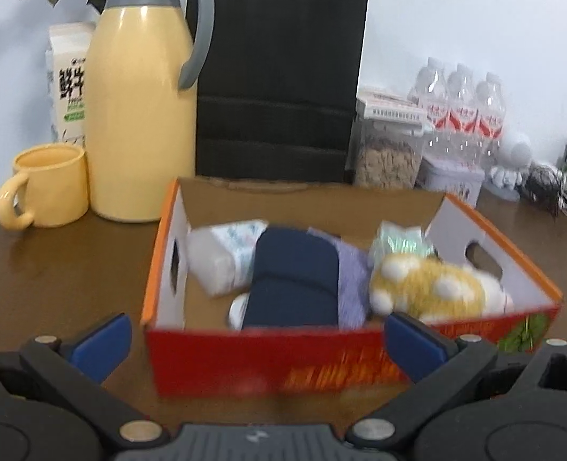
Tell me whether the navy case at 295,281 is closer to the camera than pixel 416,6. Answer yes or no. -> yes
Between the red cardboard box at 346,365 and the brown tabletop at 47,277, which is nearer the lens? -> In this photo, of the brown tabletop at 47,277 and the red cardboard box at 346,365, the one closer to the camera is the red cardboard box.
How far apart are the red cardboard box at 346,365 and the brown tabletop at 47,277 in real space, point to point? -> The 3D distance between the red cardboard box at 346,365 and the brown tabletop at 47,277 comes to 28.8 cm.
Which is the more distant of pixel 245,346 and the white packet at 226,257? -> Of the pair pixel 245,346 and the white packet at 226,257, the one farther out is the white packet at 226,257.
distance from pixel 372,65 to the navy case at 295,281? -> Taking depth into account, pixel 372,65 and the navy case at 295,281 are 48.7 cm apart.
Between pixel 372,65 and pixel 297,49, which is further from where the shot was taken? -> Of the pair pixel 297,49 and pixel 372,65, the one farther out is pixel 372,65.
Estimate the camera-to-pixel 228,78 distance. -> The estimated depth of pixel 228,78 from the camera is 53.0 cm.
